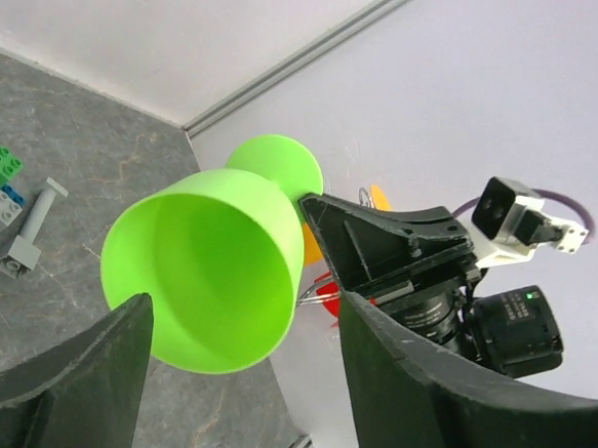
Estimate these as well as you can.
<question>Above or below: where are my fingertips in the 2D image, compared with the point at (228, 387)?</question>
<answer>above</answer>
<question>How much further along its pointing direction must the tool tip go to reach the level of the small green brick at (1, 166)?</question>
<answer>0.284 m</answer>
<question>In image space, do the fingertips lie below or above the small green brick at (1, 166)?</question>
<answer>below</answer>
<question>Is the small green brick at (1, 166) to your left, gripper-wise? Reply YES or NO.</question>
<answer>YES</answer>
